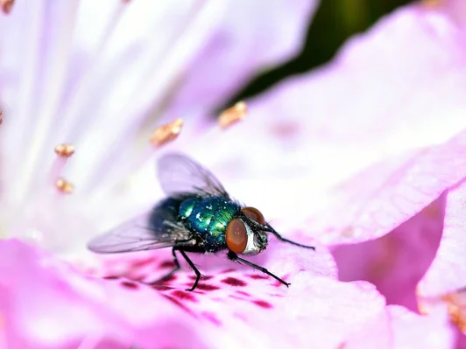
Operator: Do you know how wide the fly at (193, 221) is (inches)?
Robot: ~0.3 inches
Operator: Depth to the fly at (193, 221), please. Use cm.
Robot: ~9.6 centimetres
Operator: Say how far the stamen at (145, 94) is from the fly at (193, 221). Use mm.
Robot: ~21 millimetres
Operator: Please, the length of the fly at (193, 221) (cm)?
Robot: ~1.4 centimetres
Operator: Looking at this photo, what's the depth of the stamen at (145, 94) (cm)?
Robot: ~11.5 centimetres
